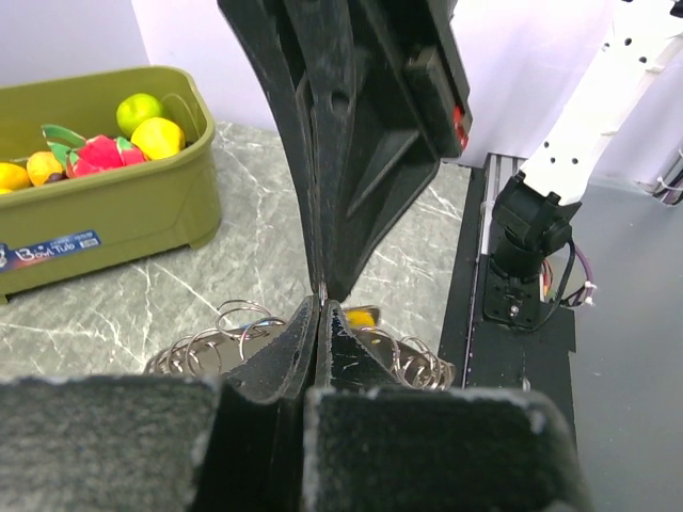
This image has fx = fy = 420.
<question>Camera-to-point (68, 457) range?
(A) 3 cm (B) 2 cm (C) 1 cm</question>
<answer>(A)</answer>
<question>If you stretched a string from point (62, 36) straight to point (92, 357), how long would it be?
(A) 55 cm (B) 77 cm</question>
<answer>(A)</answer>
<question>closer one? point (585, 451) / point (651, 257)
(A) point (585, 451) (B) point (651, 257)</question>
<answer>(A)</answer>
